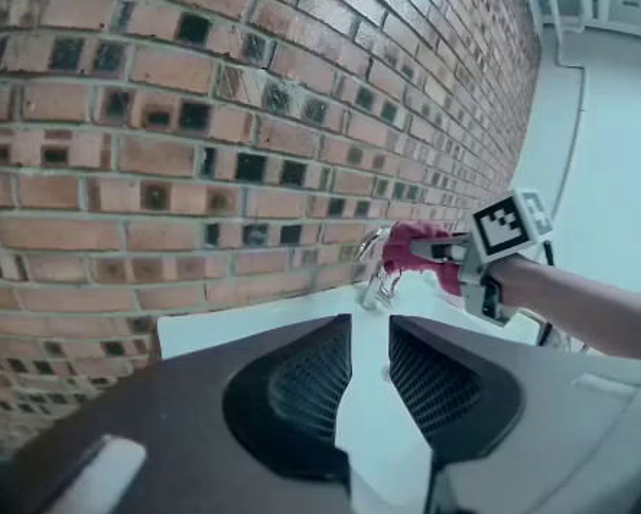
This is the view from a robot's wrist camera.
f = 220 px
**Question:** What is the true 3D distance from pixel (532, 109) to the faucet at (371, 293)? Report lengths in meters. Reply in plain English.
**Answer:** From pixel (532, 109) to the faucet at (371, 293) it is 1.607 meters.

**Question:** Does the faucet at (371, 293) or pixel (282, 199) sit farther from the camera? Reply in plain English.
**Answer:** In terms of distance to the camera, between the faucet at (371, 293) and pixel (282, 199) the larger belongs to the faucet at (371, 293).

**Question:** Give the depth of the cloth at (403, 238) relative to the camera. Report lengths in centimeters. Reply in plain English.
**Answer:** From the viewpoint of this photo, the cloth at (403, 238) is 32.6 centimeters away.

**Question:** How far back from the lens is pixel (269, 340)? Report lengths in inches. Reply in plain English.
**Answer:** The distance between the lens and pixel (269, 340) is 3.7 inches.

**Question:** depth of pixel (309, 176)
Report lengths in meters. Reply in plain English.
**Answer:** The depth of pixel (309, 176) is 0.395 meters.

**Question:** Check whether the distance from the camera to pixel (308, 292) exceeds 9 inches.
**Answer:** yes

